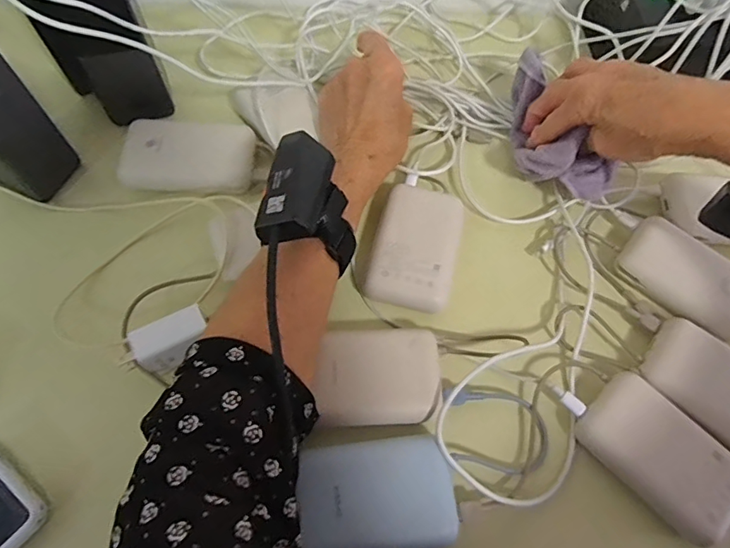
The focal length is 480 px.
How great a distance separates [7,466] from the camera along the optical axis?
310mm

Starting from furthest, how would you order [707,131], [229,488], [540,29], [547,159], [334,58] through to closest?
1. [540,29]
2. [334,58]
3. [547,159]
4. [707,131]
5. [229,488]

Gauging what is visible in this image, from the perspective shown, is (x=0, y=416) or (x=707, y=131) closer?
(x=707, y=131)

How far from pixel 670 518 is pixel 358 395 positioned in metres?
0.21

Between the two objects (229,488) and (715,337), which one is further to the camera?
(715,337)

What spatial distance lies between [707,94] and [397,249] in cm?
22.5

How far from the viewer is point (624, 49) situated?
1.403ft

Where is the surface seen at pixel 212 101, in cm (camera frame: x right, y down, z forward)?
(-13.9, -15.8, 45.2)

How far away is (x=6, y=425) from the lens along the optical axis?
0.33 metres

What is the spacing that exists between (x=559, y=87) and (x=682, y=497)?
307 millimetres

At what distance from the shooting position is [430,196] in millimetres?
392

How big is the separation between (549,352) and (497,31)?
36.6 cm

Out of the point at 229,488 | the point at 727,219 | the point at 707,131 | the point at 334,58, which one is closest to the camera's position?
the point at 229,488

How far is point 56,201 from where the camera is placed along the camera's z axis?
0.40 m

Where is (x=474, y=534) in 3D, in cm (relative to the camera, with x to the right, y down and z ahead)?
(7.6, 18.0, 33.2)

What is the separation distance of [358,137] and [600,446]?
0.902ft

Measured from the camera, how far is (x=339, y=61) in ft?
1.48

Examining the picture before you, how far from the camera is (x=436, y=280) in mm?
354

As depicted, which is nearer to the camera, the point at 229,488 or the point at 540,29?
the point at 229,488

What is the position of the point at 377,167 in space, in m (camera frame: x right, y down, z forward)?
(0.009, -0.080, 0.361)

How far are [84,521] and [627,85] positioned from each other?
45.6 cm

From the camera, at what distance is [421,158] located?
0.44m

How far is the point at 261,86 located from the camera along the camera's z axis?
0.42 m
